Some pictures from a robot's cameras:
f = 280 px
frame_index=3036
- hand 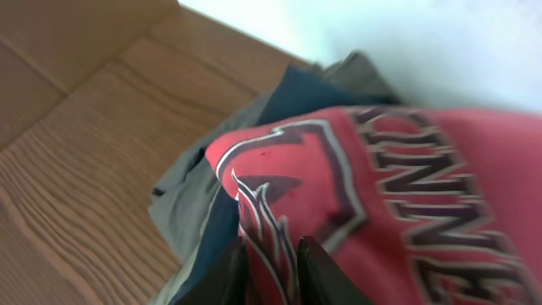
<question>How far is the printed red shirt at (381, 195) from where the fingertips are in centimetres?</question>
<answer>6.6 centimeters</answer>
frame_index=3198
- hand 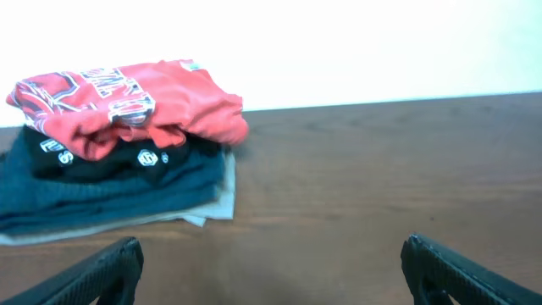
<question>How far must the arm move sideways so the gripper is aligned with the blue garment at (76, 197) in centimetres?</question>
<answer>20.2 centimeters left</answer>
